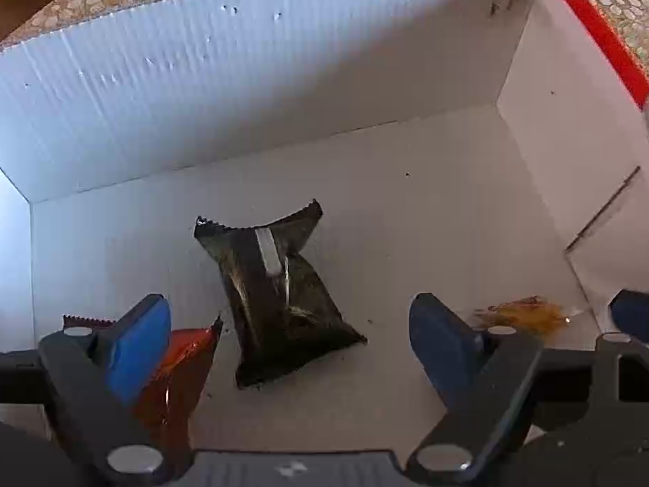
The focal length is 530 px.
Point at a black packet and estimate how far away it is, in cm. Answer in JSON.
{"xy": [286, 317], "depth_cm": 20.5}
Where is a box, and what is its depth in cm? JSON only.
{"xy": [458, 107], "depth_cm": 28.7}
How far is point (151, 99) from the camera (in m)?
0.230
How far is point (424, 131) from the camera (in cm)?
28.3
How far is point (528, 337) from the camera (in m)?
0.097
